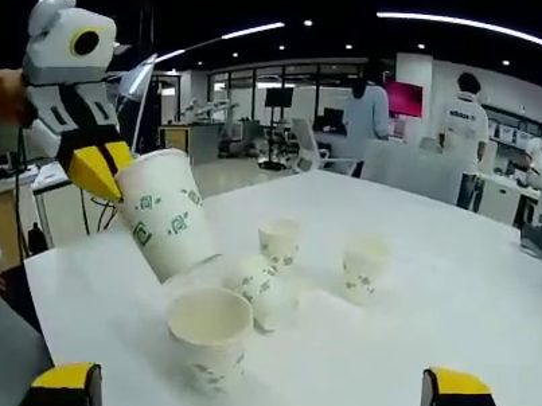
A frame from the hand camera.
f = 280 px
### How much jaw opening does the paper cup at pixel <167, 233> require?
5.9 cm

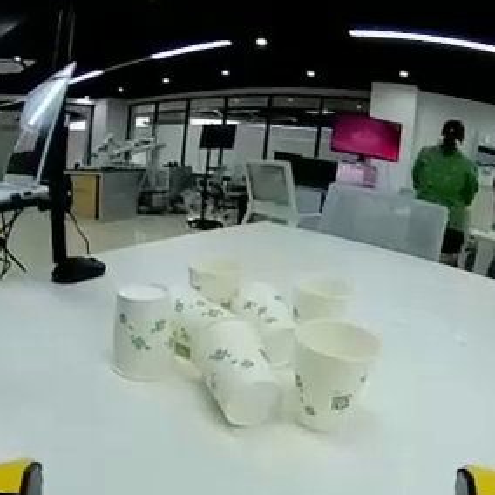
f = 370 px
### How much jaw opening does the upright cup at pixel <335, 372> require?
6.3 cm

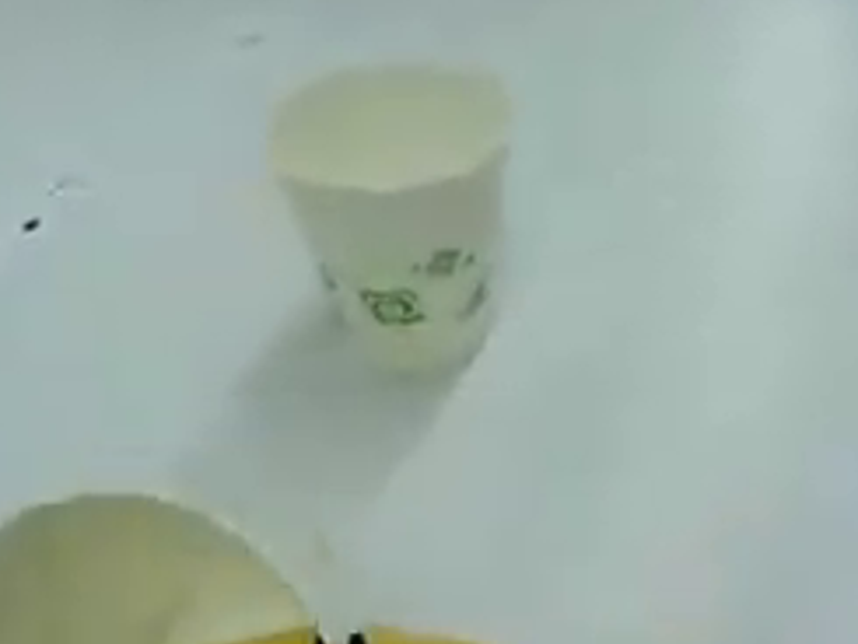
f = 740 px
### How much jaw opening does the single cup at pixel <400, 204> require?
6.0 cm

